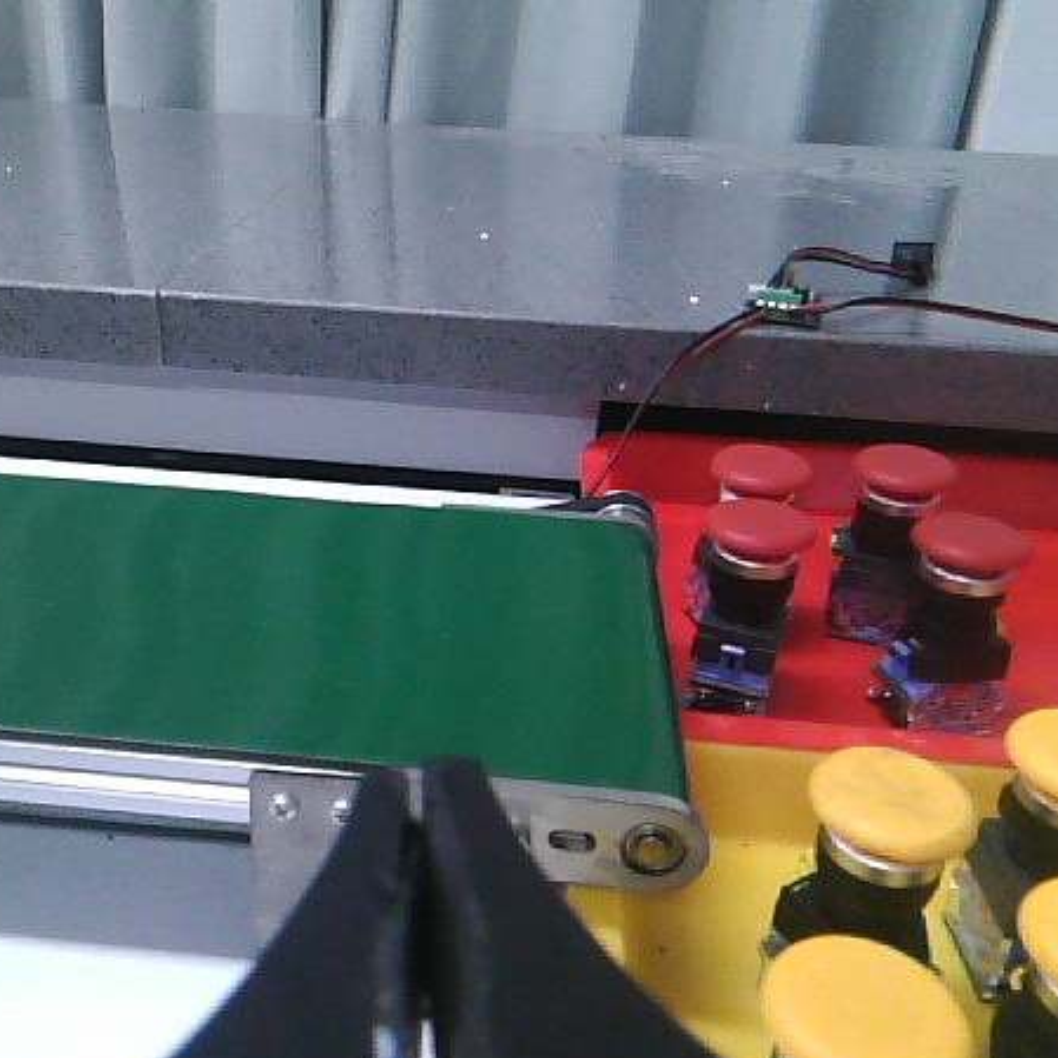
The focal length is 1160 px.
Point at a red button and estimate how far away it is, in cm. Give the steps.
Location: (750, 470)
Edges: (710, 465), (808, 476)
Span in the image = √((808 − 710)² + (476 − 465)²) = 99 px
Actual span ≈ 3.6 cm
Distance from the camera = focal length × actual span ÷ span in the image = 1160 × 3.6 ÷ 99 = 42.2 cm
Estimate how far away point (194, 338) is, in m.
0.569
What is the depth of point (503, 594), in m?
0.368
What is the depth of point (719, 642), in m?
0.412
